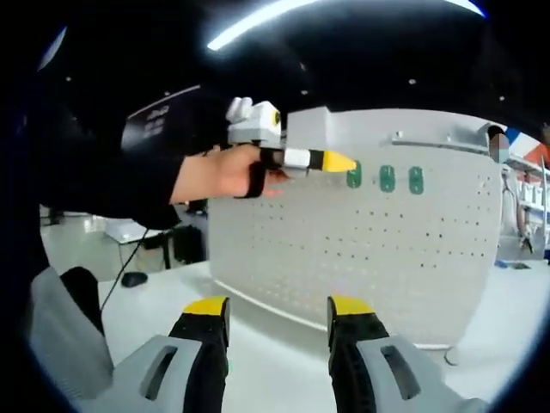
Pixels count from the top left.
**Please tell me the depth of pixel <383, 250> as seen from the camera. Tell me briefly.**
That's 0.262 meters.

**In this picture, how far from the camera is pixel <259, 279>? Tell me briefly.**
It's roughly 0.420 meters from the lens.

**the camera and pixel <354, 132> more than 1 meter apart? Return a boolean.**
true

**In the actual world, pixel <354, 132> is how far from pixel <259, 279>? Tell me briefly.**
Straight line: 2.766 meters.

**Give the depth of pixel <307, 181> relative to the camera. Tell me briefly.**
Estimated at 0.339 meters.

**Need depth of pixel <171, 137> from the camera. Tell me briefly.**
Around 0.622 meters.

